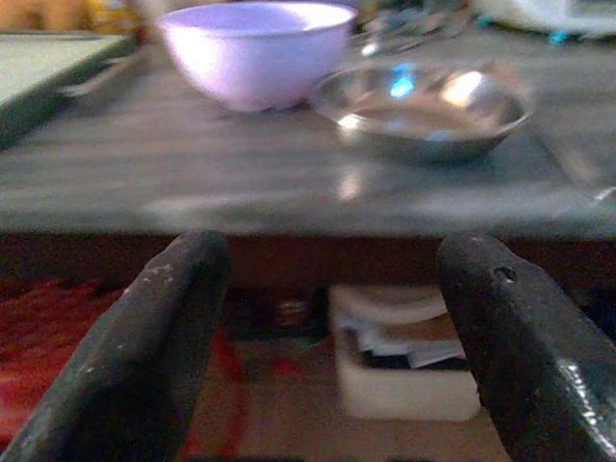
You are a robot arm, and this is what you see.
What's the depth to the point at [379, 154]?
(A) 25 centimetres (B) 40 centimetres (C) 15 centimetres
(A)
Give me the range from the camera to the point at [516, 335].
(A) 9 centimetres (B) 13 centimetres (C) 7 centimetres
(C)
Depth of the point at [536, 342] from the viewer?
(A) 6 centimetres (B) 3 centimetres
(A)
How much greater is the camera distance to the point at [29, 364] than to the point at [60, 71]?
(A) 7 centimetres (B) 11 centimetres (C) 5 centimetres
(A)
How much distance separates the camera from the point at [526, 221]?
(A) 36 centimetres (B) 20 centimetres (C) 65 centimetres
(B)
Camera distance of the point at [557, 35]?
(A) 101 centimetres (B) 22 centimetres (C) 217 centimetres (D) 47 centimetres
(D)
